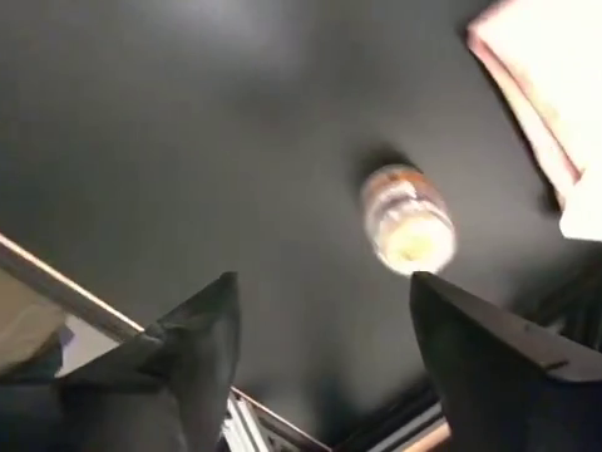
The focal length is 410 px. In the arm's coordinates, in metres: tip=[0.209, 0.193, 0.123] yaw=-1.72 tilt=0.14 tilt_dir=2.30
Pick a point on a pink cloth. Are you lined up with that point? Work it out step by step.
Pink cloth: at (601, 113)
Spot straight below the gripper: (338, 148)
Gap right in the picture ≈ 0.128 m
Gap up in the picture ≈ 0.025 m
Picture right, in the arm's axes = (cos(yaw), sin(yaw)) = (cos(-1.72), sin(-1.72)) = (-0.149, -0.989)
Picture up, in the arm's axes = (-sin(yaw), cos(yaw)) = (0.989, -0.149)
Move = gap right · picture right + gap up · picture up = 0.128 · (-0.149, -0.989) + 0.025 · (0.989, -0.149) = (0.006, -0.130) m
Goal = tip + move = (0.209, 0.193) + (0.006, -0.130) = (0.215, 0.063) m
Distance to move = √(0.006² + (-0.130)²) = 0.130 m
Lined up (within 0.02 m)? 0.130 ≥ 0.02, so no
